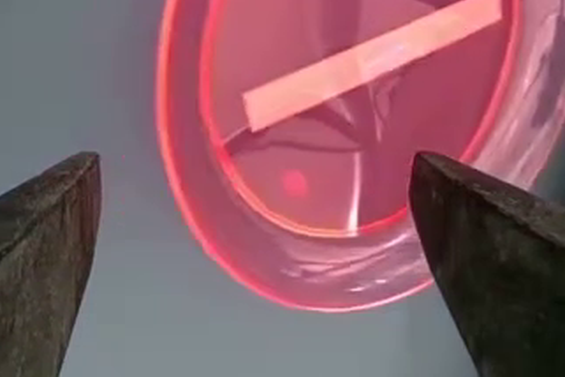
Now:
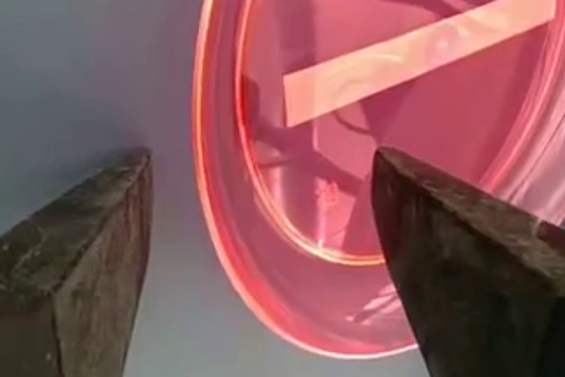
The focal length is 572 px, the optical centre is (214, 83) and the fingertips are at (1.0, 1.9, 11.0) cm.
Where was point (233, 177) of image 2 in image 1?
[203, 173]
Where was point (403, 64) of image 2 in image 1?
[363, 69]
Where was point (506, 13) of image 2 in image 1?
[456, 17]
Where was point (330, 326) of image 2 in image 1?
[306, 287]
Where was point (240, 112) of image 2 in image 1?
[208, 121]
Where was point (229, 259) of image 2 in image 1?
[207, 239]
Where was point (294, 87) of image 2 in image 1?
[254, 99]
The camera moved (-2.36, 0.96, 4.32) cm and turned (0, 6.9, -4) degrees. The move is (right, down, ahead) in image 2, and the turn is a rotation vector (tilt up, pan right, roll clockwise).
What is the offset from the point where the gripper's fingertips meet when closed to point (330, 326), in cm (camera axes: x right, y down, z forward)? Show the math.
Same point in image 1: (306, 287)
Lens distortion: small
With the camera's turn undone = (306, 287) rotated by (0, -6.9, 4) degrees = (222, 288)
Parallax in x = 222 - 330 = -108 px
Pixels from centre = 222 - 214 = 8 px
Depth = (focal length * move right - pixels from centre * move ahead) / parallax = (572 * (-2.36) - 8 * 4.32) / (-108) = (-1349.92 - 34.56) / (-108) = -1384.48 / (-108) = 12.8 cm
Right of the camera = (x - centre x) * depth / focal length = (330 - 214) * 12.8 / 572 = 2.6 cm
Down from the camera = (y - centre y) * depth / focal length = (326 - 83) * 12.8 / 572 = 5.4 cm
From the fingertips = (right, down, depth) - fingertips = (2.6, 5.4, 12.8) - (1.0, 1.9, 11.0) = (1.6, 3.5, 1.8) cm
Between the fingers? no
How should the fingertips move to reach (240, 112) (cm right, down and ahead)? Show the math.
Same point in image 1: (208, 121)
Lens distortion: small
With the camera's turn undone = (208, 121) rotated by (0, -6.9, 4) degrees = (136, 118)
Parallax in x = 136 - 240 = -104 px
Pixels from centre = 136 - 214 = -78 px
Depth = (focal length * move right - pixels from centre * move ahead) / parallax = (572 * (-2.36) - (-78) * 4.32) / (-104) = (-1349.92 - (-336.96)) / (-104) = -1012.96 / (-104) = 9.7 cm
Right of the camera = (x - centre x) * depth / focal length = (240 - 214) * 9.7 / 572 = 0.4 cm
Down from the camera = (y - centre y) * depth / focal length = (112 - 83) * 9.7 / 572 = 0.5 cm
From the fingertips = (right, down, depth) - fingertips = (0.4, 0.5, 9.7) - (1.0, 1.9, 11.0) = (-0.6, -1.4, -1.3) cm
Between the fingers? maybe
